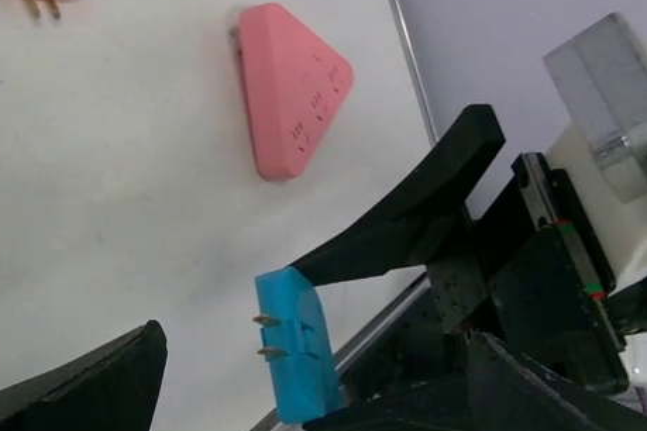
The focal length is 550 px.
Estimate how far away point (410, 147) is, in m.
0.660
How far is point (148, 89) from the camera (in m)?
0.386
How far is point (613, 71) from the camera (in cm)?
14.5
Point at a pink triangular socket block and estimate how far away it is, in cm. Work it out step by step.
Pixel: (299, 80)
Edge pixels: (289, 13), (309, 158)
Span in the image = √((309 - 289)² + (158 - 13)²) = 146 px
Actual span ≈ 11.4 cm
Distance from the camera = focal length × actual span / span in the image = 550 × 11.4 / 146 = 42.9 cm
